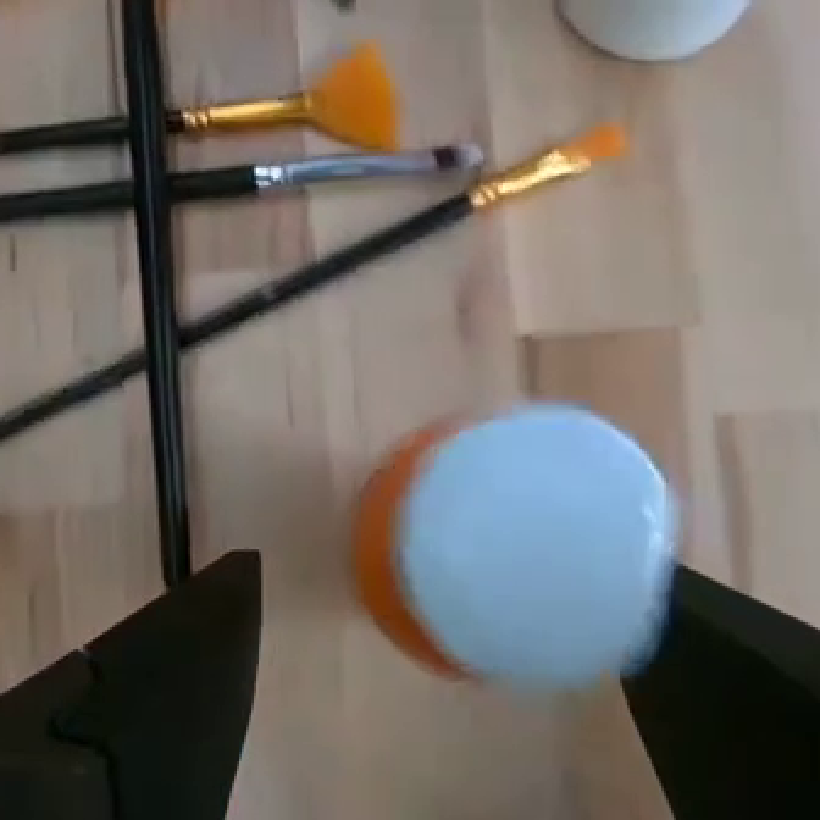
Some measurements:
the white cap sideways correction:
Right 0.5 centimeters
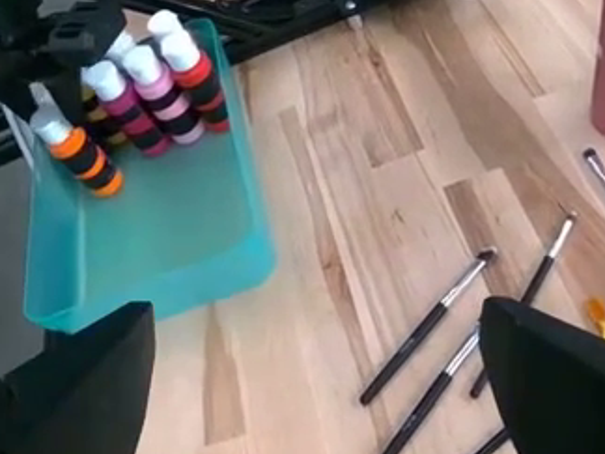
the teal bin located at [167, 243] sideways correction:
Left 10.2 centimeters
